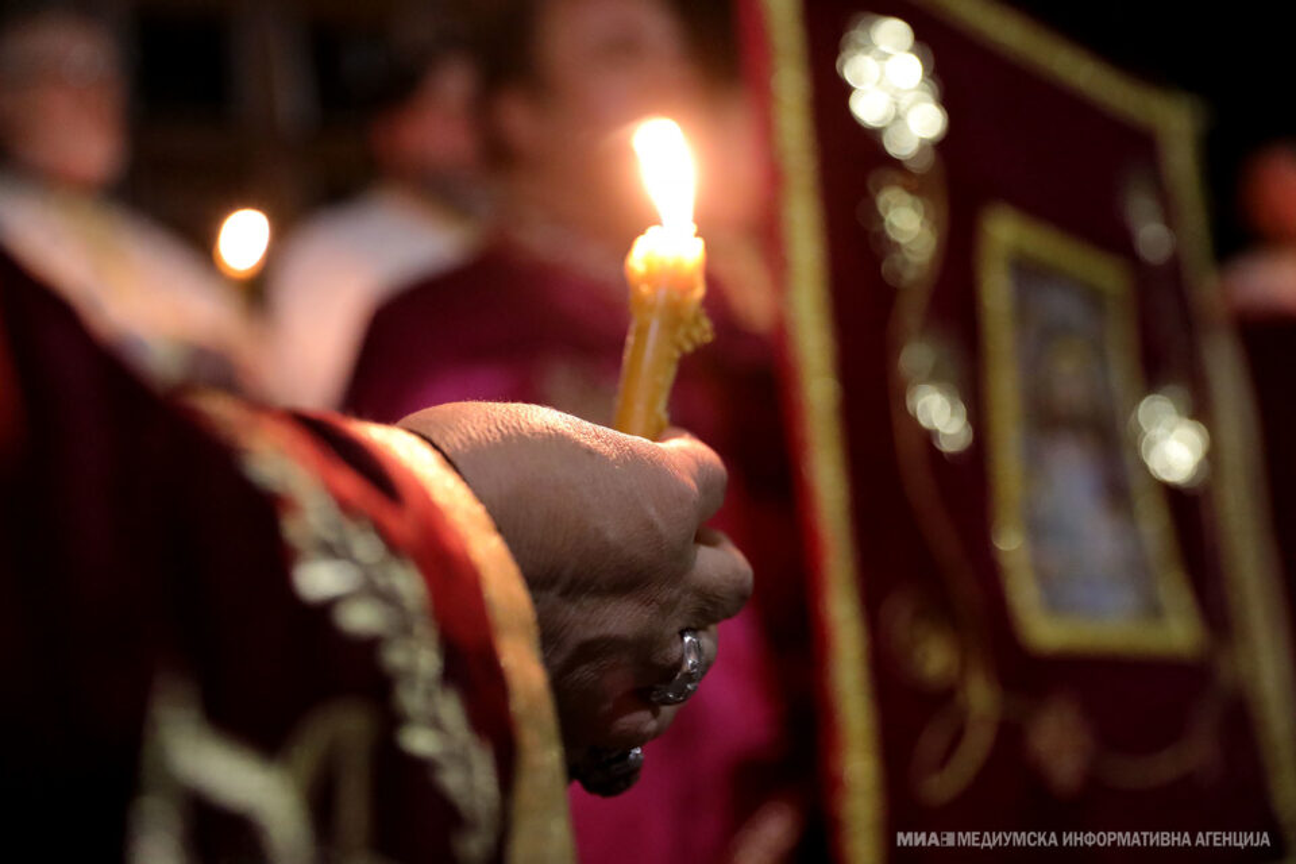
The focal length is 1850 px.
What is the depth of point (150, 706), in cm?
43.3
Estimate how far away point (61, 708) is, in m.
0.423
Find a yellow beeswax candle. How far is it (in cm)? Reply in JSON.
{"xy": [662, 284], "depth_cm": 49.5}
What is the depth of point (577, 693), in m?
0.509
